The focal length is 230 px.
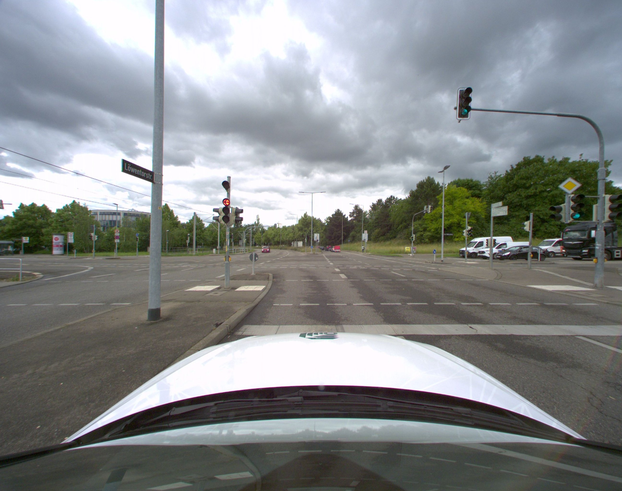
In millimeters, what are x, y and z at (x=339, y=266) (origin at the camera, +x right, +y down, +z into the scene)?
(1722, 1594, 16722)

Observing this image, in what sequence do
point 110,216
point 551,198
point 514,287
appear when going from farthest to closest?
point 110,216 → point 551,198 → point 514,287

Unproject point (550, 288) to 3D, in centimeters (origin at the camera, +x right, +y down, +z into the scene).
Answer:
(783, 146, 776)

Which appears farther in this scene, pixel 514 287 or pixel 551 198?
pixel 551 198

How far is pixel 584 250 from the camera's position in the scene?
2165cm

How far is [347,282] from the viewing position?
924 cm

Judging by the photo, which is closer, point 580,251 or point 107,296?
point 107,296

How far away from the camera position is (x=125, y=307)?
538 cm

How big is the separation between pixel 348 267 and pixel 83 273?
16.4 meters

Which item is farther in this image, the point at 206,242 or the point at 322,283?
the point at 206,242

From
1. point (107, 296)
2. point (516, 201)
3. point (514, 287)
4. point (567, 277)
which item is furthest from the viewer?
point (516, 201)

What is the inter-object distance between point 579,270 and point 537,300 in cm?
1025

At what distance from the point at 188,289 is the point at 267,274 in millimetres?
3832

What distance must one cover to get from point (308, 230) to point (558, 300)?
55.8 meters

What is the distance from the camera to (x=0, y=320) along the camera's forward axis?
16.0 ft

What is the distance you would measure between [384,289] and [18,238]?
3194 inches

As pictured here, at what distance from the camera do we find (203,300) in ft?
20.9

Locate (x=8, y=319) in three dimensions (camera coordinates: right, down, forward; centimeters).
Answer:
(-653, 158, 496)

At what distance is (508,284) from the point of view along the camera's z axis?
8.69 m

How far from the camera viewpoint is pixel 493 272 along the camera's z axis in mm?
12206

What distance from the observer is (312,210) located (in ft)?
141

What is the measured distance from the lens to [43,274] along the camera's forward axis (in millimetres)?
13599

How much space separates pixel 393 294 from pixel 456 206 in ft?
162
